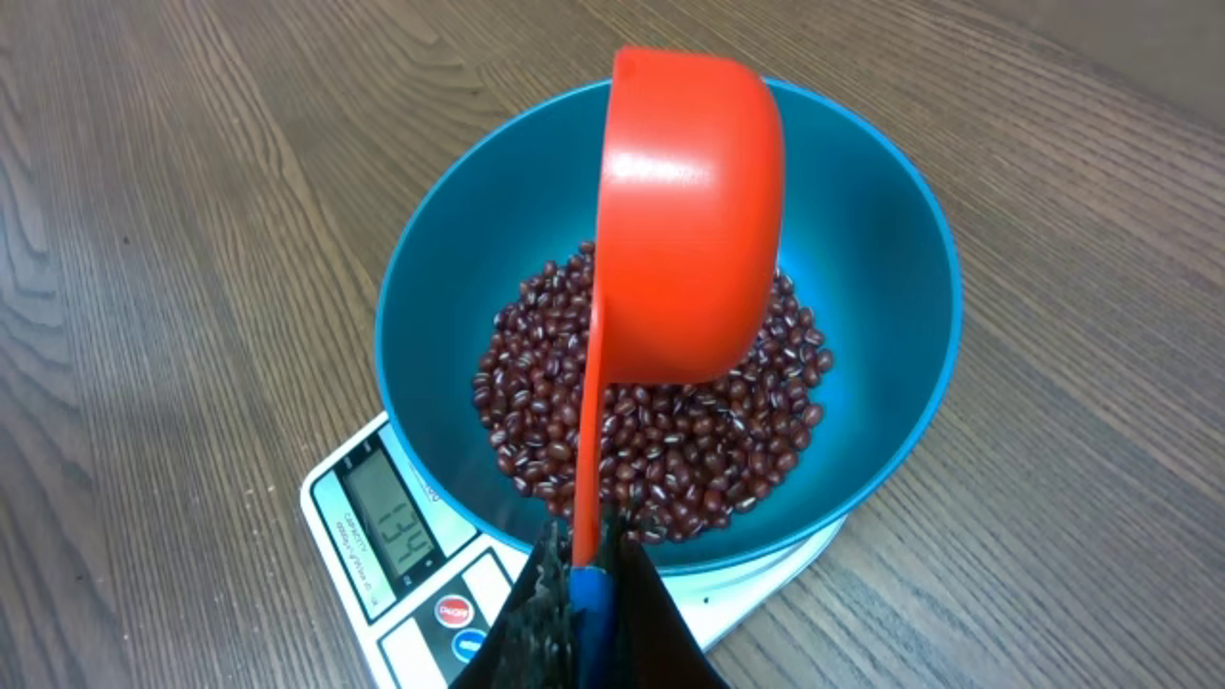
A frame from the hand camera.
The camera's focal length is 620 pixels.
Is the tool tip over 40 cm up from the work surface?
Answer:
No.
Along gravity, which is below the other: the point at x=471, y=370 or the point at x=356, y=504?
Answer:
The point at x=356, y=504 is lower.
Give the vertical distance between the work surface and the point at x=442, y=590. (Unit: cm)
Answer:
It's 1.9 cm up.
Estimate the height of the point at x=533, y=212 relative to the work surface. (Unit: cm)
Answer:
Its height is 7.1 cm.
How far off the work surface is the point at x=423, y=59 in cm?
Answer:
It's 0.0 cm up.
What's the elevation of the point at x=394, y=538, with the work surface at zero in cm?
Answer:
It's 1.8 cm up.
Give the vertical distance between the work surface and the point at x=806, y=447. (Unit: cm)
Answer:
It's 4.7 cm up.
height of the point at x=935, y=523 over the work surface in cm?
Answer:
It's 0.0 cm up.
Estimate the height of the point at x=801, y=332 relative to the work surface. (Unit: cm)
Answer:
It's 4.8 cm up.
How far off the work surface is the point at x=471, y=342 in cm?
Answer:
Its height is 6.3 cm.
